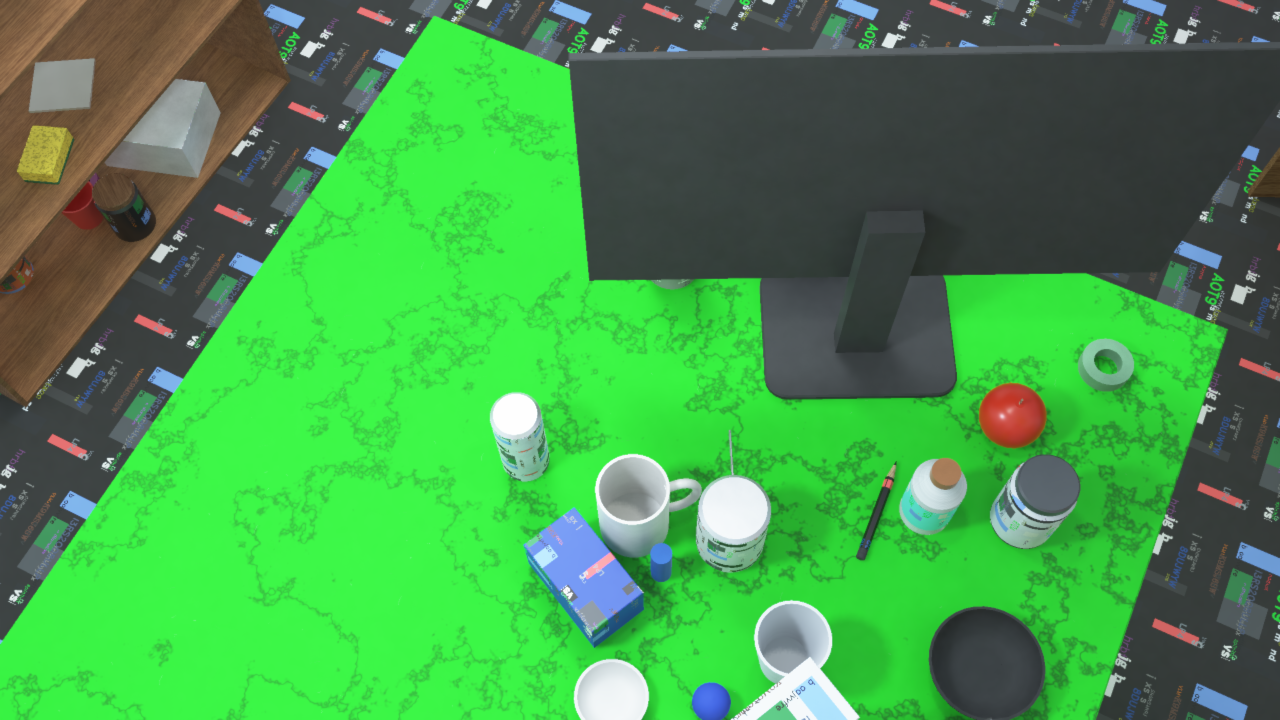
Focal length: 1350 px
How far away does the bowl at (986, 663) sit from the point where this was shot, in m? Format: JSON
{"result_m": 1.41}

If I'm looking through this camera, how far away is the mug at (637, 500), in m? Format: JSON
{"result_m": 1.49}

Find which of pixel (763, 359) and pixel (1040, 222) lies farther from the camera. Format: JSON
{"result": "pixel (763, 359)"}

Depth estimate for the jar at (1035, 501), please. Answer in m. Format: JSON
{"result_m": 1.36}

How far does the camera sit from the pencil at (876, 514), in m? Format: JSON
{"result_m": 1.47}

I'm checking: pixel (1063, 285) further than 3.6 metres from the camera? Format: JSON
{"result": false}

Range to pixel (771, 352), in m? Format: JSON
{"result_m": 1.56}

